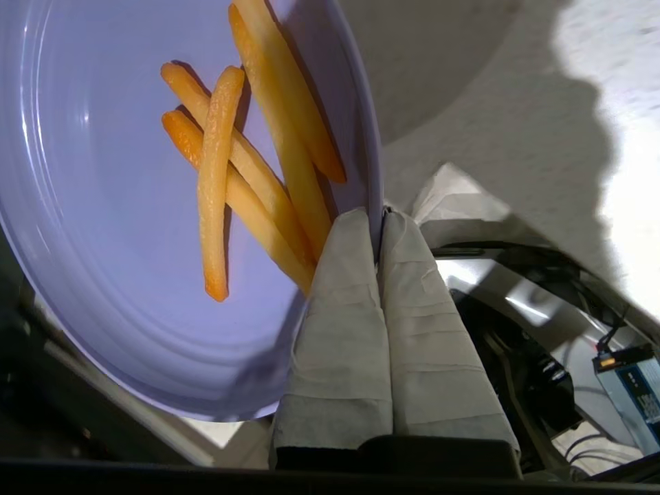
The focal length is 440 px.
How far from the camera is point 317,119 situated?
0.479ft

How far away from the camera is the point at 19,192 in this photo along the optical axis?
196 millimetres

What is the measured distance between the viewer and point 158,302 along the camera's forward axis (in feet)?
0.647

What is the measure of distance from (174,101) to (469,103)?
149 millimetres

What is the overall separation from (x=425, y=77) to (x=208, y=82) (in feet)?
0.401

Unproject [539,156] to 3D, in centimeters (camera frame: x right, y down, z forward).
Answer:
(11.0, -4.8, 23.1)

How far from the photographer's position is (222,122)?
0.157 m

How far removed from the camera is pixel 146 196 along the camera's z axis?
197 mm

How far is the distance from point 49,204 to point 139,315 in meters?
0.067

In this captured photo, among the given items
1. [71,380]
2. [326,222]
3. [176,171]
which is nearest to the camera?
[326,222]

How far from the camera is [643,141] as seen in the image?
0.690ft

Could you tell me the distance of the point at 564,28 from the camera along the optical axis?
0.209 m

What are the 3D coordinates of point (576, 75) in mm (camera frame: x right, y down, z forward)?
(120, -84, 213)

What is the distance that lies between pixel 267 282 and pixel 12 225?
4.75 inches

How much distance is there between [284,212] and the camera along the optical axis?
0.157 m

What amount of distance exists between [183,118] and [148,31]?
0.037 m

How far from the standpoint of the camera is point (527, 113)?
0.742 ft

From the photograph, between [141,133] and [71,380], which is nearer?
[141,133]

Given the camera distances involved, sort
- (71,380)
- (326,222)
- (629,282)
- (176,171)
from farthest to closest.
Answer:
(71,380) → (629,282) → (176,171) → (326,222)

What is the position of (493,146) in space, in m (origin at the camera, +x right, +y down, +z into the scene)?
(0.088, -0.055, 0.237)

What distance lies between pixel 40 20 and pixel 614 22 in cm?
25.1

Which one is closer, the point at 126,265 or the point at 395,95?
the point at 126,265

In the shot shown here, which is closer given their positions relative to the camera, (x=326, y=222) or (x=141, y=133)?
(x=326, y=222)
